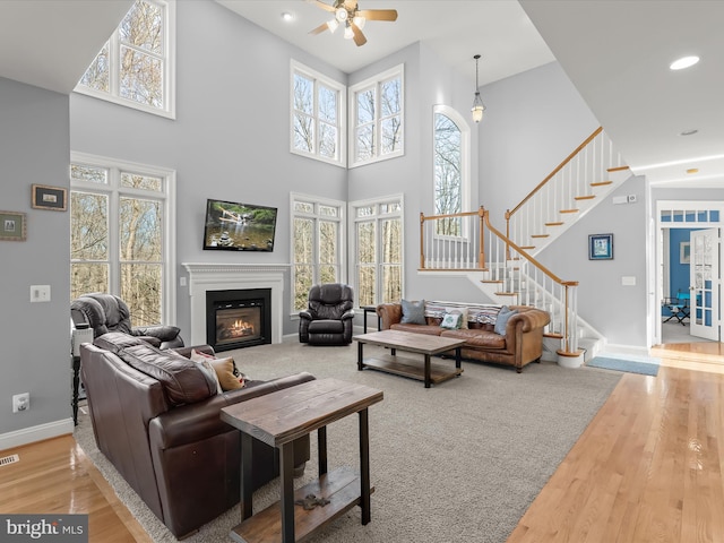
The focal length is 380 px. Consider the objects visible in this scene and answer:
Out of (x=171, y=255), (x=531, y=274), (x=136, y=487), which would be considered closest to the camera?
(x=136, y=487)

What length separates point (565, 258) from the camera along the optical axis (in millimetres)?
6781

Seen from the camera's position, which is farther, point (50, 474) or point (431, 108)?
point (431, 108)

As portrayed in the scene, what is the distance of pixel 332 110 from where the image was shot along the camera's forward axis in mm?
8188

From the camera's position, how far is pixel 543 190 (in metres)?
7.02

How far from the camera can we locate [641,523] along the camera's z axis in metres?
2.00

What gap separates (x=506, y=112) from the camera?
8.20m

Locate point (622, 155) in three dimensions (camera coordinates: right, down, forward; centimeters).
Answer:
(340, -151, 492)

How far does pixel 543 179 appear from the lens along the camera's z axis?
752 centimetres

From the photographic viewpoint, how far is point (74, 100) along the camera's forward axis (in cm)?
469

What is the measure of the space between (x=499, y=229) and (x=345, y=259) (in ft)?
11.4

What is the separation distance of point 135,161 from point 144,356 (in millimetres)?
4154

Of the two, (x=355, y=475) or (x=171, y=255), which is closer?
(x=355, y=475)

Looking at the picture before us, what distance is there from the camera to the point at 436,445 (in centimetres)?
288

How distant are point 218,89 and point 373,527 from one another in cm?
645

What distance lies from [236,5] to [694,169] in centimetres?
743

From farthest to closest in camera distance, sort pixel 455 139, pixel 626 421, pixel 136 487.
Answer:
1. pixel 455 139
2. pixel 626 421
3. pixel 136 487

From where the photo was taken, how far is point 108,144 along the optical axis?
498cm

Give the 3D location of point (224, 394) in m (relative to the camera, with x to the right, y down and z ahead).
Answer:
(-0.74, 0.66, 2.03)

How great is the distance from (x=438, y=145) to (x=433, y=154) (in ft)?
2.05

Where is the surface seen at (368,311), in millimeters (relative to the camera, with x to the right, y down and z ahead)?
(125, 807, 7594)

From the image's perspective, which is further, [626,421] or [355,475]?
[626,421]

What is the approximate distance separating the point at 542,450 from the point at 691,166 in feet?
16.4
